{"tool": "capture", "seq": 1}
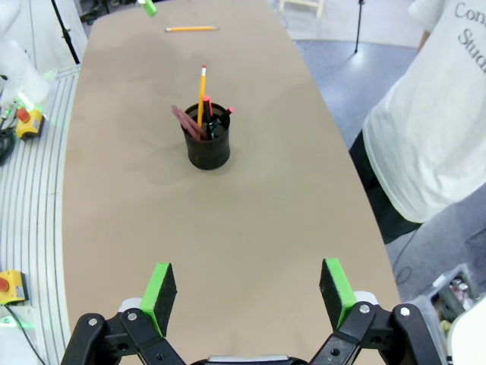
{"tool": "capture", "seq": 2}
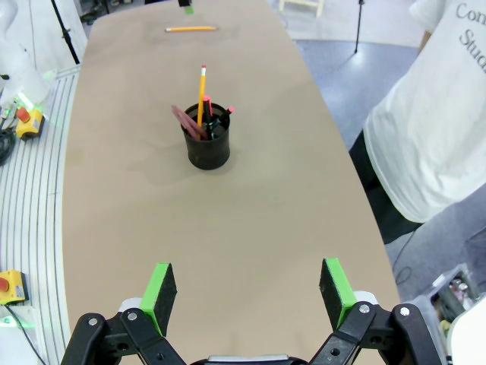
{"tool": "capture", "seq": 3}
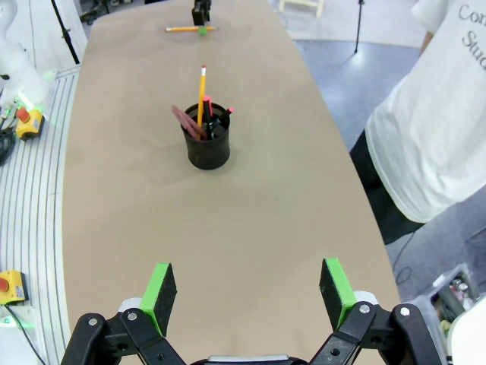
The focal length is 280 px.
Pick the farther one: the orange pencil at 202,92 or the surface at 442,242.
It's the surface at 442,242.
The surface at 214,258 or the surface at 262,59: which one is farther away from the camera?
I'd go with the surface at 262,59.
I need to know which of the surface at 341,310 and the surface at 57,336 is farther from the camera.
That would be the surface at 57,336.
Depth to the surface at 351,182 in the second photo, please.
Its depth is about 20.6 in.
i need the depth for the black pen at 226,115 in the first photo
It's about 17.4 in away.
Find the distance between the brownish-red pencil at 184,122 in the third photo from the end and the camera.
17.2 in or so.
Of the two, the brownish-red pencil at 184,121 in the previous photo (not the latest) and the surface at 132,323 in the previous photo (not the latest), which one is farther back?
The brownish-red pencil at 184,121 in the previous photo (not the latest), I'd say.
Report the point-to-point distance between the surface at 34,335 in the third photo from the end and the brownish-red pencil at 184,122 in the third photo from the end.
Roughly 24.7 in in a straight line.
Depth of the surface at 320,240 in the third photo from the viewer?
Depth: 18.6 in.
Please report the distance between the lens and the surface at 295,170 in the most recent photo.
Somewhere near 20.8 in.
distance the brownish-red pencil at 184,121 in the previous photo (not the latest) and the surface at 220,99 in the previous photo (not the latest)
The distance is about 7.2 in.
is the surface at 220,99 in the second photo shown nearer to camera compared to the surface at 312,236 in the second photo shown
No
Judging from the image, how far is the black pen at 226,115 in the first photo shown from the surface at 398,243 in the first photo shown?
About 56.9 in, straight-line.
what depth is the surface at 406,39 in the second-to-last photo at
Roughly 92.2 in.
